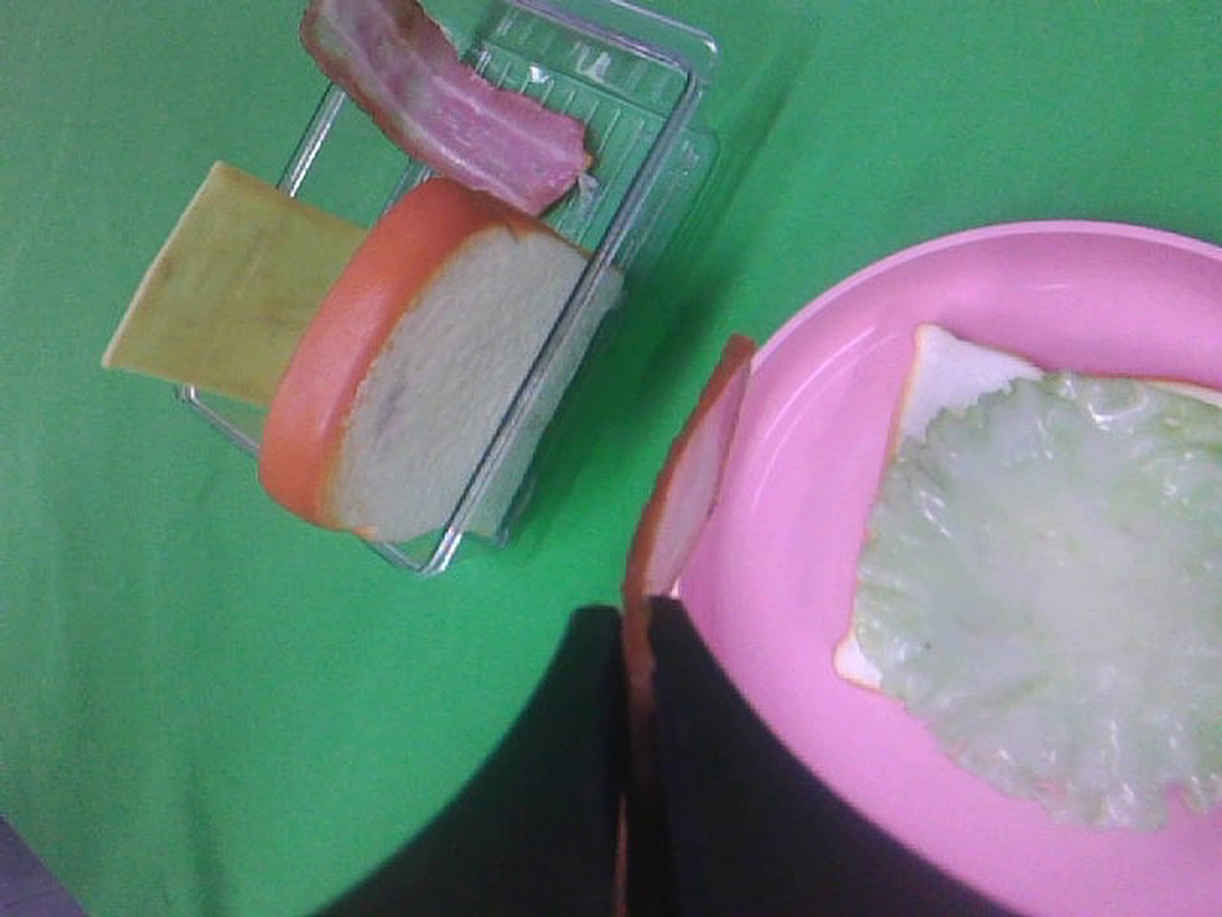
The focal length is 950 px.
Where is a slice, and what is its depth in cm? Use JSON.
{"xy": [417, 352], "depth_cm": 23.5}
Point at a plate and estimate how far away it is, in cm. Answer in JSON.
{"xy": [1093, 297], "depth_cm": 28.1}
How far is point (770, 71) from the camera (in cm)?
33.6
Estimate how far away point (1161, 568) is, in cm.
25.0
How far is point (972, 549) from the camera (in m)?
0.265
